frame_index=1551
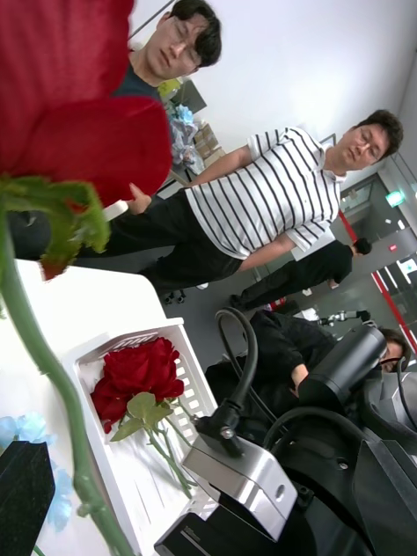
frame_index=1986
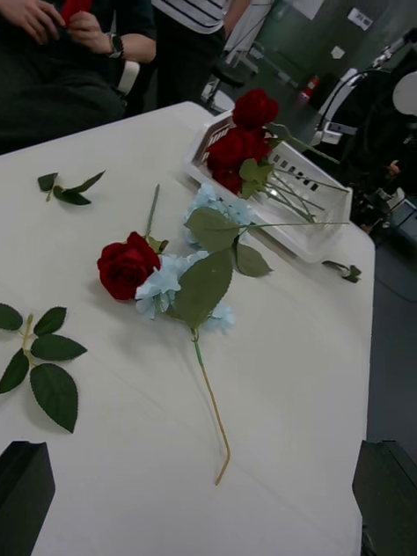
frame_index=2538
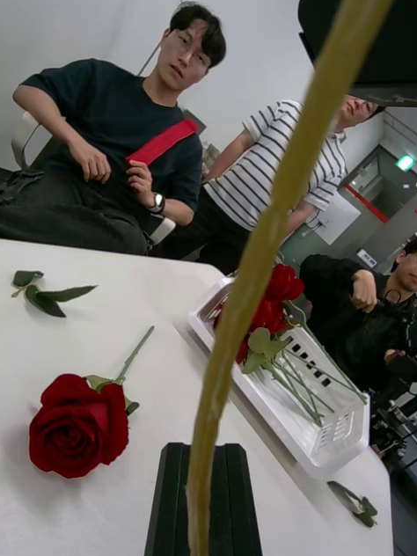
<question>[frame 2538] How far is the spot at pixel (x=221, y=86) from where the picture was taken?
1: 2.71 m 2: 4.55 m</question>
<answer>1</answer>
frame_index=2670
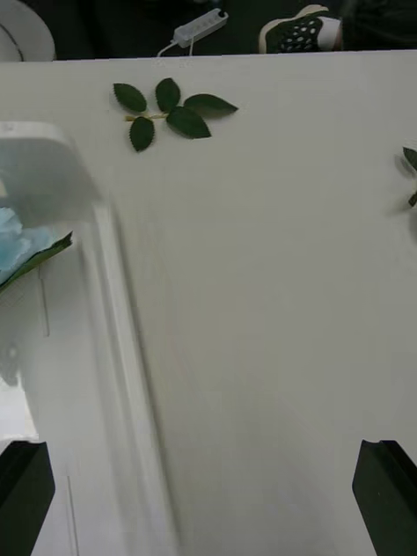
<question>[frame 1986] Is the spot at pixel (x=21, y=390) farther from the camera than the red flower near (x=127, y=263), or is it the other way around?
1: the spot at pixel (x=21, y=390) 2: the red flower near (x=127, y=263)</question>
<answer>2</answer>
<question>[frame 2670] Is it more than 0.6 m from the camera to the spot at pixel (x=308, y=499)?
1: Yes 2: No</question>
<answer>2</answer>
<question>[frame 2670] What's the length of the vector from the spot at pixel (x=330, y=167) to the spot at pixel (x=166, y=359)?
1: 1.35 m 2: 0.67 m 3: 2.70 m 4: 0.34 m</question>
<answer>4</answer>
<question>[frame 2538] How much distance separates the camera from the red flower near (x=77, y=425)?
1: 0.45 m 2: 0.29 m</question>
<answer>2</answer>
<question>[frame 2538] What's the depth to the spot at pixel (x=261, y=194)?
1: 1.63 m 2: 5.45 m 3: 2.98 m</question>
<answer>1</answer>
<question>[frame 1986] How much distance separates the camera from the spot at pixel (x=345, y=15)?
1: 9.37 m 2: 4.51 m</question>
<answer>2</answer>
